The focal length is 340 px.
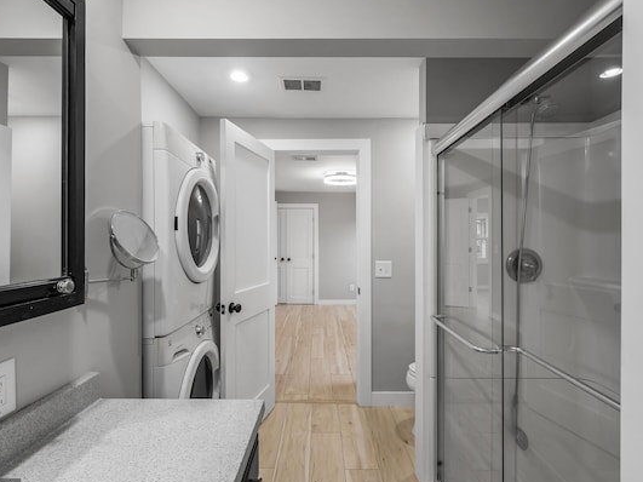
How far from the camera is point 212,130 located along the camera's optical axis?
2.86 m

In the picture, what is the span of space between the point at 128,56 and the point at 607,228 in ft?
6.04

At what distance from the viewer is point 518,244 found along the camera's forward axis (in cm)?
115

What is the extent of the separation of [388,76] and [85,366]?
2.14m

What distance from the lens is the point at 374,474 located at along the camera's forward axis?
1.96m

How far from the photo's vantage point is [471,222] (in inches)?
57.7

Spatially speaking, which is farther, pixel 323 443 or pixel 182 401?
pixel 323 443

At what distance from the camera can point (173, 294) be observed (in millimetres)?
1636

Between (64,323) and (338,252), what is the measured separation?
671 centimetres

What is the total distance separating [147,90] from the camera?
1.99 metres

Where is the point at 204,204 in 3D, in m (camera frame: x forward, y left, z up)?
(1.99, 0.68, 0.21)

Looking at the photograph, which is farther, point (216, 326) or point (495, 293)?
point (216, 326)

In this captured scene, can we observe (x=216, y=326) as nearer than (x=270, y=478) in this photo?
No

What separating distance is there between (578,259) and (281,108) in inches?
89.6

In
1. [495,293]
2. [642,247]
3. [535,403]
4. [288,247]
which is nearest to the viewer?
[642,247]

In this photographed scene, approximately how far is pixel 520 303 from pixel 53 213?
148cm

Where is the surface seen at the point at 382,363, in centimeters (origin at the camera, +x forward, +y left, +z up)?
(274, -48, -99)

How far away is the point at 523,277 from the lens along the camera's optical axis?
113 cm

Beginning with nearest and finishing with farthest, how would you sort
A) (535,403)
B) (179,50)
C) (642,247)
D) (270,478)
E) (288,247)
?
(642,247) → (535,403) → (179,50) → (270,478) → (288,247)

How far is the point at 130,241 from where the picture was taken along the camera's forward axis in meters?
1.34

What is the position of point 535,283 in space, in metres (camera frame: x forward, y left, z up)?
(1.08, -0.67, -0.14)

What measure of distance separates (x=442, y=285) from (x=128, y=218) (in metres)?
1.50

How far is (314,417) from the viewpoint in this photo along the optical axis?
2.61m
